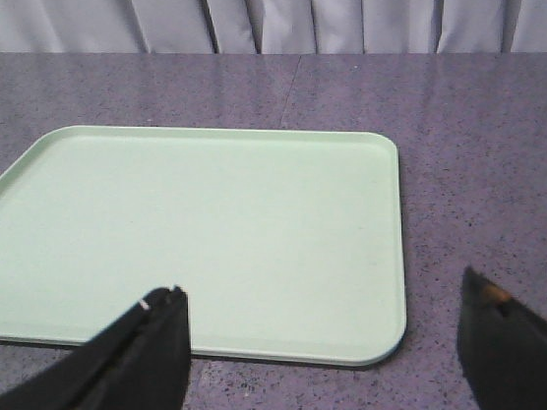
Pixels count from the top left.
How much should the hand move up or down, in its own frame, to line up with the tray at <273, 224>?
down: 101 millimetres
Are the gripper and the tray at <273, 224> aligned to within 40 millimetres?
no
